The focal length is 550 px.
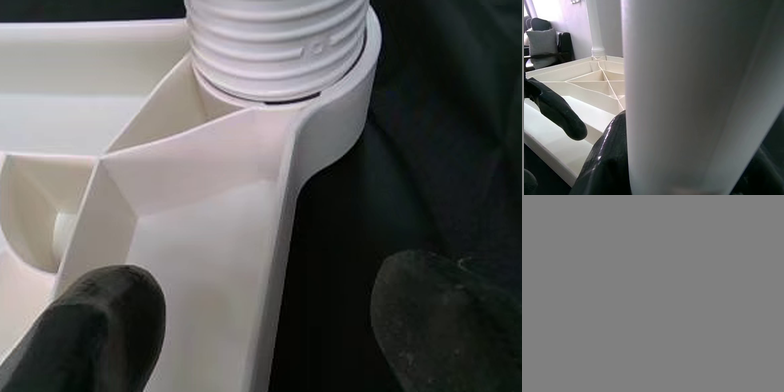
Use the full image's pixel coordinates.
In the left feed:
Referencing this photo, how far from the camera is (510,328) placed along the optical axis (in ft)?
0.228

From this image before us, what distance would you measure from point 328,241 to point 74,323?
11.8 centimetres

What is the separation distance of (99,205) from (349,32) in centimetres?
8.6

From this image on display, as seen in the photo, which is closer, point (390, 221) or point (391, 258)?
point (391, 258)

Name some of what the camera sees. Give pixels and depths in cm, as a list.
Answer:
- threaded leg collar (279,24): 14.5 cm

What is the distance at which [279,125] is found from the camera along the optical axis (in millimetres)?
162

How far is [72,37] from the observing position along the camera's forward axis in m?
0.189

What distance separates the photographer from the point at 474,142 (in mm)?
187

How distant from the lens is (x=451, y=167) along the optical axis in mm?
183

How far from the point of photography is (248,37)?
5.85 inches

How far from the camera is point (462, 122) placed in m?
0.192

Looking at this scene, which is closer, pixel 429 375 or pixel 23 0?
pixel 429 375

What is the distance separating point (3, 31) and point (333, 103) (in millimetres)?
119

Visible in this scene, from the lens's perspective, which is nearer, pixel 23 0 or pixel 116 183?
pixel 116 183

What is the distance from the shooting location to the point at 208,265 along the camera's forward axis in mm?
159

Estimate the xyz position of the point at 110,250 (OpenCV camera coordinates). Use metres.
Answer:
(-0.046, 0.017, 0.160)

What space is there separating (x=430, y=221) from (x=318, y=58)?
6.2 centimetres

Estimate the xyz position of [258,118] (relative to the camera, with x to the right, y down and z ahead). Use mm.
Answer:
(-1, -22, 160)
